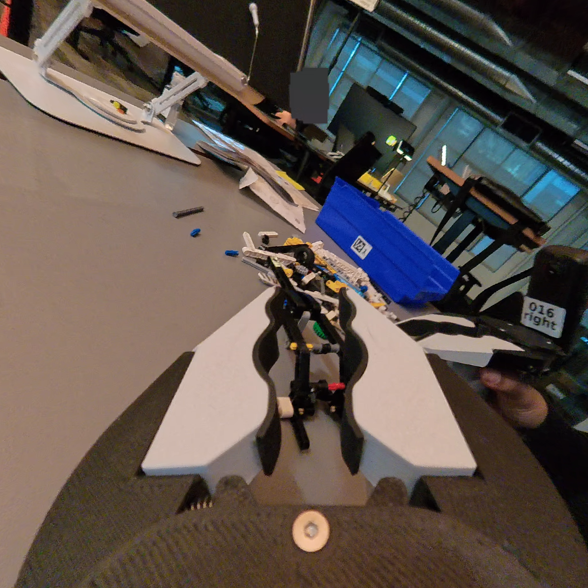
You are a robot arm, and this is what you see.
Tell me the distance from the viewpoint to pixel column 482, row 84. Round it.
5.1 m
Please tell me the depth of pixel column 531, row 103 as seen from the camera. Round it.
4.3 m
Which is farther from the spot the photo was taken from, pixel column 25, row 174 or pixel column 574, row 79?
pixel column 574, row 79
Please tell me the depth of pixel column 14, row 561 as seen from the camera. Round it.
0.1 m
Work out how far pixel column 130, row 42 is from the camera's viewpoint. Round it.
4.7 m
